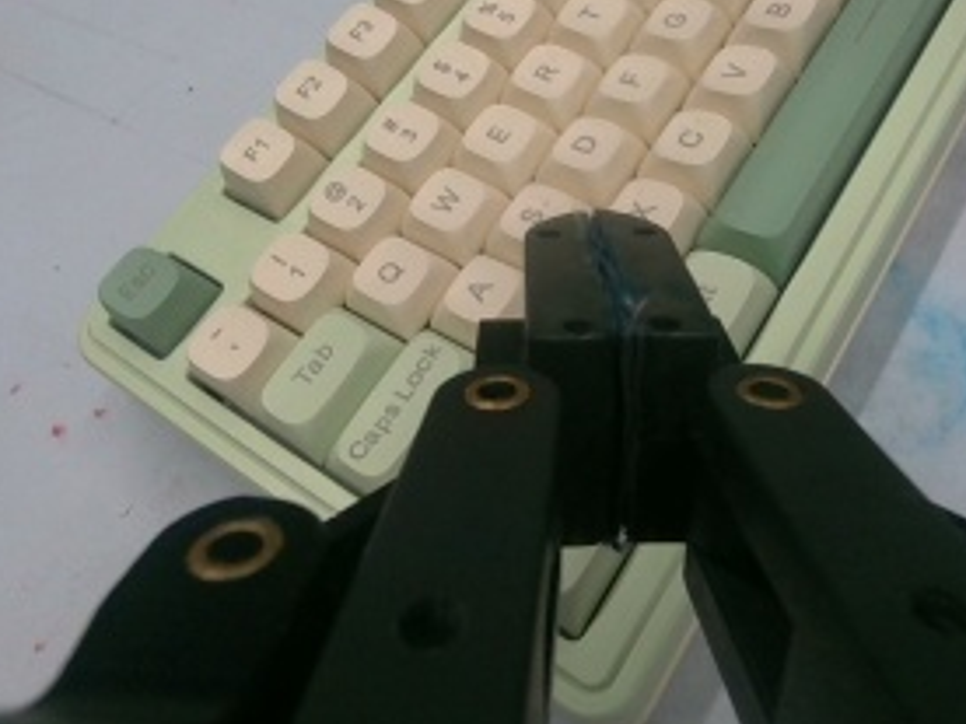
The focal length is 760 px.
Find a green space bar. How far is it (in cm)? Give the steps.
Position in the image: (782, 190)
Edge pixels: (814, 57), (887, 100)
Size in the image = sqrt((887 - 814)^2 + (100 - 57)^2) = 85 px
Real size: about 1.7 cm
Distance from the camera = focal length * real size / size in the image = 760 * 1.7 / 85 = 15.2 cm
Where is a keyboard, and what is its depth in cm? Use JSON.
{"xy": [705, 71], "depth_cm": 15.6}
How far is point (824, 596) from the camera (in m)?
0.055
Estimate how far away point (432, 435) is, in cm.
7.2
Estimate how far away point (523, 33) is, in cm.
17.1
